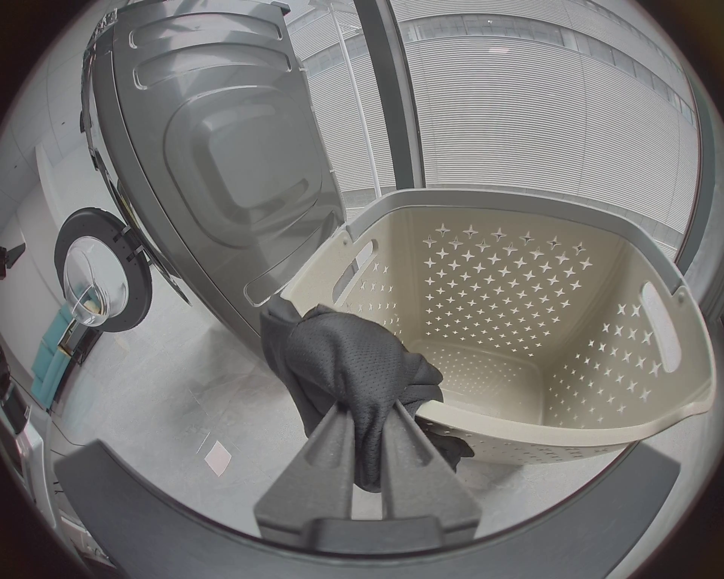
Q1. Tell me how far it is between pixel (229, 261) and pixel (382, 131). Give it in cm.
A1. 67.0

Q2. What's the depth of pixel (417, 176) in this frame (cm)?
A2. 61.0

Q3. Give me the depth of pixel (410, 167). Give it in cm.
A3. 56.5

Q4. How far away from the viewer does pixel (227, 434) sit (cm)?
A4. 36.7

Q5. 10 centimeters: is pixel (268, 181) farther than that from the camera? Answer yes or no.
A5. Yes.

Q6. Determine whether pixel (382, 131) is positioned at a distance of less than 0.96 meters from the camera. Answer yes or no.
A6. Yes.

